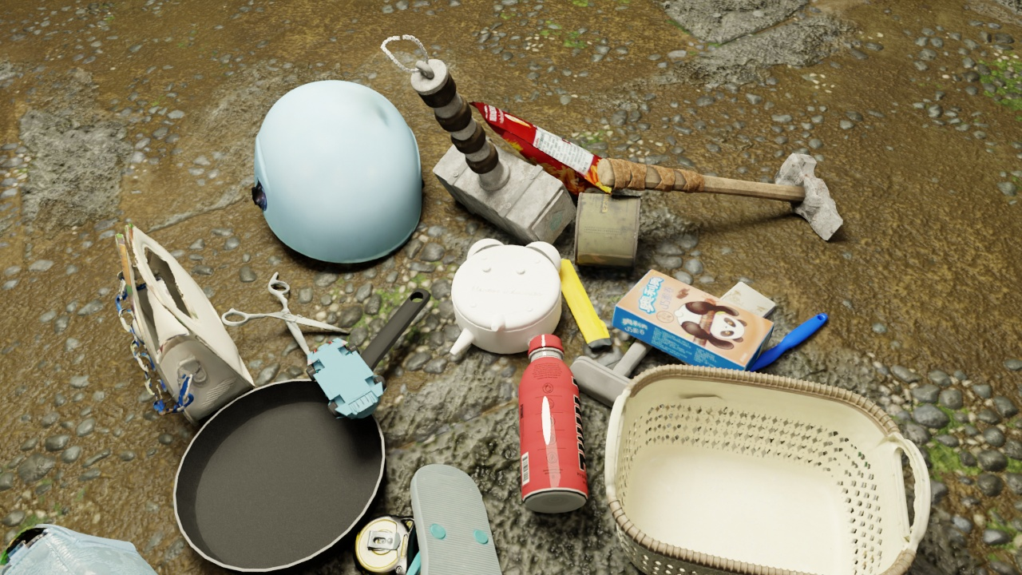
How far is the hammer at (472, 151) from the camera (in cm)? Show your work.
Edge pixels: (380, 47), (560, 232)
Physical size across the view ≈ 29.6 cm
Size in pixels = sqrt((560 - 380)^2 + (232 - 47)^2) = 258 px
Focal length ≈ 730 px
Depth = focal length * physical size / size in pixels = 730 * 29.6 / 258 = 83.8 cm
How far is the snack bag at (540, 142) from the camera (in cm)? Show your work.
Edge pixels: (484, 119), (611, 189)
Physical size across the view ≈ 18.7 cm
Size in pixels = sqrt((611 - 484)^2 + (189 - 119)^2) = 145 px
Depth = focal length * physical size / size in pixels = 730 * 18.7 / 145 = 94.1 cm
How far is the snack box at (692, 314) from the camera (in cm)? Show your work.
Edge pixels: (622, 297), (760, 352)
Physical size across the view ≈ 16.2 cm
Size in pixels = sqrt((760 - 622)^2 + (352 - 297)^2) = 149 px
Depth = focal length * physical size / size in pixels = 730 * 16.2 / 149 = 79.4 cm
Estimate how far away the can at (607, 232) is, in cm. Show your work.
Edge pixels: (596, 189), (596, 265)
Physical size across the view ≈ 9.3 cm
Size in pixels = 265 - 189 = 76 px
Depth = focal length * physical size / size in pixels = 730 * 9.3 / 76 = 89.3 cm
